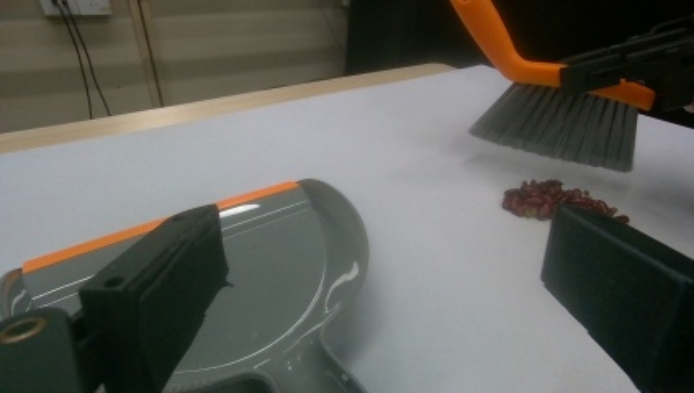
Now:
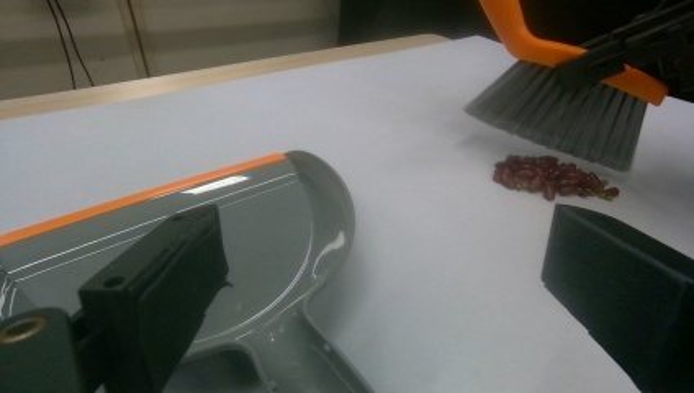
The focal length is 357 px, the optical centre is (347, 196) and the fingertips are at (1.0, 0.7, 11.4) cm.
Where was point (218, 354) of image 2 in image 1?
[237, 383]
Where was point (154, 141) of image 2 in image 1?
[170, 170]
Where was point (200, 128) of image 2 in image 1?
[214, 157]
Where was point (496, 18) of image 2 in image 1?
[487, 46]
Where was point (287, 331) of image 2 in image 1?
[304, 360]
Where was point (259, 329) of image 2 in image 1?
[276, 358]
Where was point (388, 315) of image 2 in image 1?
[403, 344]
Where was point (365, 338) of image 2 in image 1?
[381, 368]
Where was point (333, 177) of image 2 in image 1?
[345, 206]
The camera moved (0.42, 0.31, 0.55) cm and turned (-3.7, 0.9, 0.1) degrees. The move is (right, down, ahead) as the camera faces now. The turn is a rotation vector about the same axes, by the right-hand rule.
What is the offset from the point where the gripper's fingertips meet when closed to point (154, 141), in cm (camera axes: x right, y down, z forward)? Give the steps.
Match in image 1: (170, 170)
Lens distortion: small
With the camera's turn undone = (170, 170) rotated by (3.7, -0.9, -0.1) degrees = (162, 147)
Parallax in x = 162 - 154 = 8 px, too small to triangulate
Estimated depth ~ 28.7 cm
Right of the camera = (x - centre x) * depth / focal length = (154 - 347) * 28.7 / 357 = -15.5 cm
Down from the camera = (y - centre y) * depth / focal length = (141 - 196) * 28.7 / 357 = -4.4 cm
From the fingertips = (right, down, depth) - fingertips = (-15.5, -4.4, 28.7) - (1.0, 0.7, 11.4) = (-16.5, -5.1, 17.3) cm
If I closed now, would that point be between the fingertips? no
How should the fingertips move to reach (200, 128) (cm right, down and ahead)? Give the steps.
Match in image 1: (214, 157)
Lens distortion: small
With the camera's turn undone = (214, 157) rotated by (3.7, -0.9, -0.1) degrees = (206, 133)
Parallax in x = 206 - 200 = 6 px, too small to triangulate
Estimated depth ~ 31.0 cm
Right of the camera ~ -12.9 cm
Down from the camera ~ -6.0 cm
From the fingertips = (right, down, depth) - fingertips = (-12.9, -6.0, 31.0) - (1.0, 0.7, 11.4) = (-13.9, -6.7, 19.6) cm
If I closed now, would that point be between the fingertips? no
